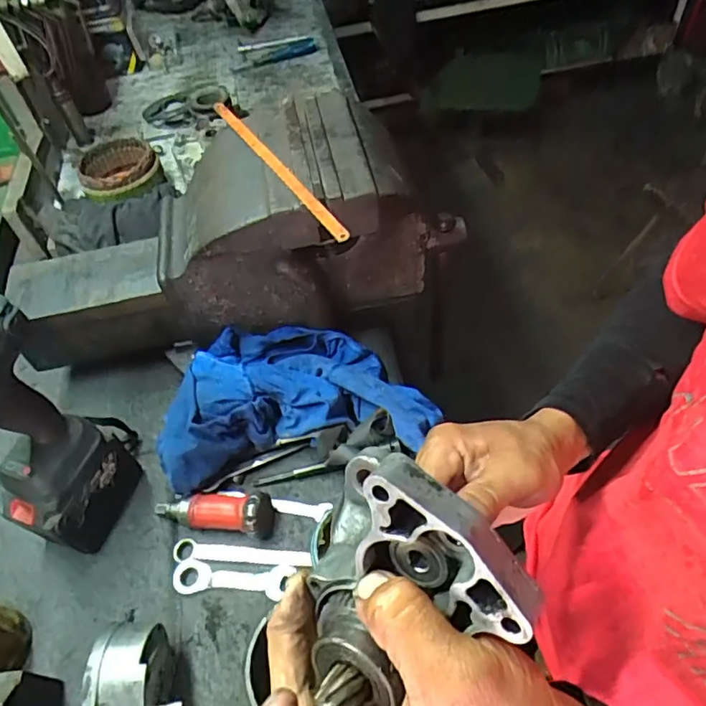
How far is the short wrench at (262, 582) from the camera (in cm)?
57.3
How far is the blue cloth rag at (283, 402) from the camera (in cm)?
63.7
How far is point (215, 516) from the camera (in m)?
0.577
